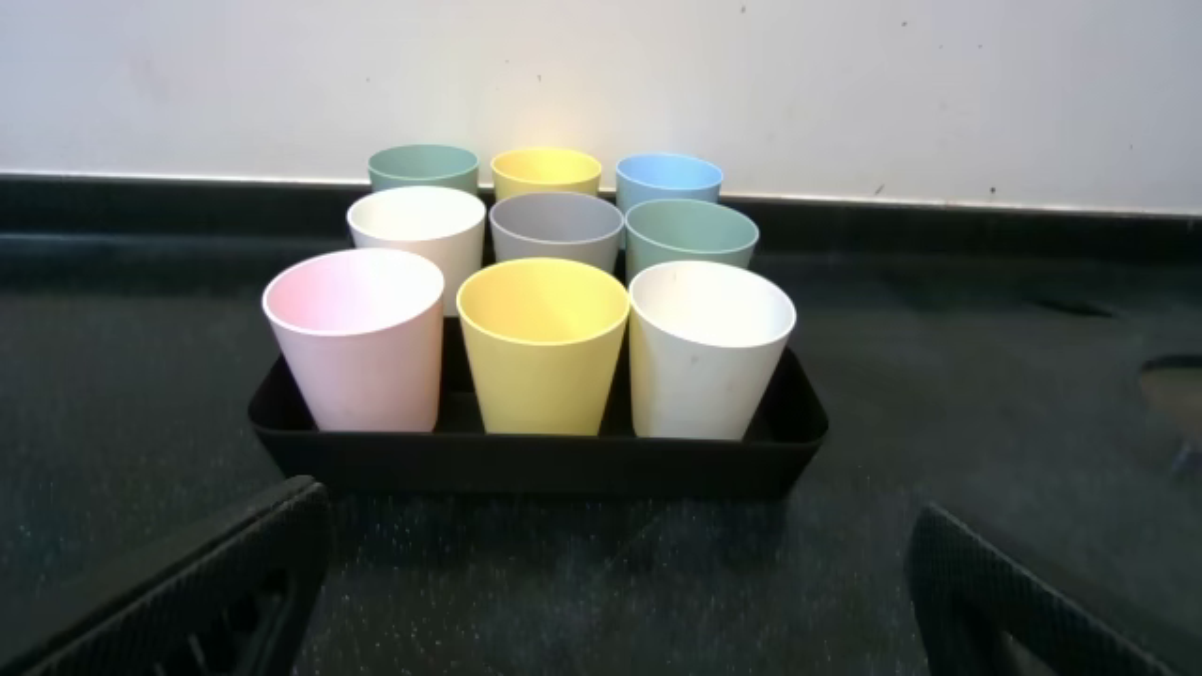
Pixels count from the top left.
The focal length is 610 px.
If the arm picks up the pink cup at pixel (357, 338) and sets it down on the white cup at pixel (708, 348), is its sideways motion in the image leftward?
no
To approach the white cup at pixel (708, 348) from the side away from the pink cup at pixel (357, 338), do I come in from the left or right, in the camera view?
right
